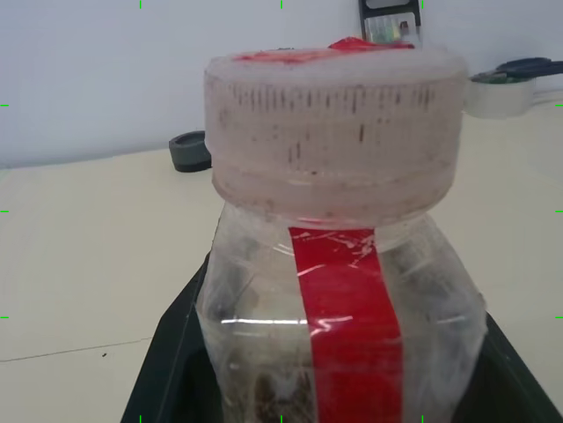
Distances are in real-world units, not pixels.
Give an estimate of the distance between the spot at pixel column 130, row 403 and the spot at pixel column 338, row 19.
53.8cm
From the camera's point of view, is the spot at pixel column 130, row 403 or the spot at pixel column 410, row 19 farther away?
the spot at pixel column 410, row 19
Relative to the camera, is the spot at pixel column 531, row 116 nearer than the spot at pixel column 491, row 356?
nope
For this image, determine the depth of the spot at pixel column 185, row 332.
6.5cm
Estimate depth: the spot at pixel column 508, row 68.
49.9cm
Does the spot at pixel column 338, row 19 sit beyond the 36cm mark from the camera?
yep
